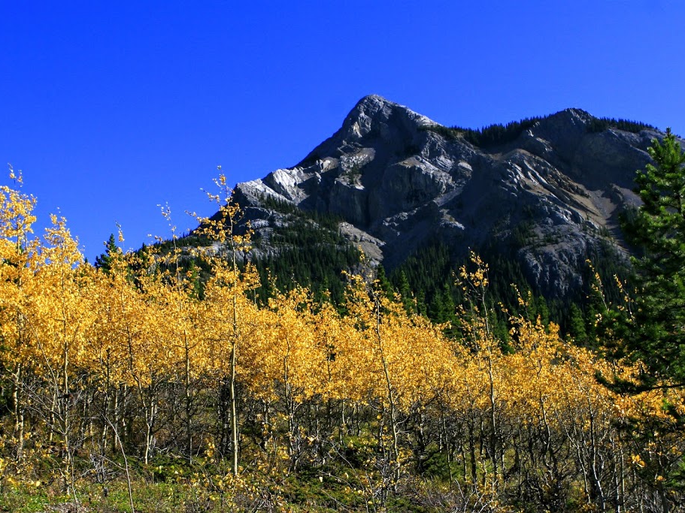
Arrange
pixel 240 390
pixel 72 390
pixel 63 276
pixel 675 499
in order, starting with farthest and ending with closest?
pixel 240 390
pixel 72 390
pixel 675 499
pixel 63 276

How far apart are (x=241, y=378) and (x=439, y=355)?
1070 cm

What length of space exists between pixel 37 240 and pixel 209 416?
63.5 feet

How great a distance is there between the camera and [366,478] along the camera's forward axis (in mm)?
11554

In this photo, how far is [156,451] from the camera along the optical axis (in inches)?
885

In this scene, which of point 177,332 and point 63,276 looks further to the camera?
point 177,332

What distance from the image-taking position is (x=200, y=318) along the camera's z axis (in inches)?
900

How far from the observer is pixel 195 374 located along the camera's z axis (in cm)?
2192

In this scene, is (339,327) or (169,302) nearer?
(169,302)

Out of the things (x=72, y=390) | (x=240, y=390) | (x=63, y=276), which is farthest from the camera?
(x=240, y=390)

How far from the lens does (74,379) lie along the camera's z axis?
19048mm

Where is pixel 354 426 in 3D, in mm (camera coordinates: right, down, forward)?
(806, 11509, 31982)

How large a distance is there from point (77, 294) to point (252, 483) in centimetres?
1054

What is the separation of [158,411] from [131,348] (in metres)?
8.29

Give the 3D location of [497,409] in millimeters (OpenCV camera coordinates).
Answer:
(8211, 8147, 25097)

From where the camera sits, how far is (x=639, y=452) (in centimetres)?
1795

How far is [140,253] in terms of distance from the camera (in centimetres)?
2539

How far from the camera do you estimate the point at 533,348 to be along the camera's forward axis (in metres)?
20.5

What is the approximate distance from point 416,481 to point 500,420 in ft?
25.0

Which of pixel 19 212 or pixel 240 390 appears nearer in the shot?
pixel 19 212

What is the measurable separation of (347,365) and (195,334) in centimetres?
715

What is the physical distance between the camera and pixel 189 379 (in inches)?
791

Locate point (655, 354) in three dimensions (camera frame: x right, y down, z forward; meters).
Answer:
(10.11, 3.19, 15.31)
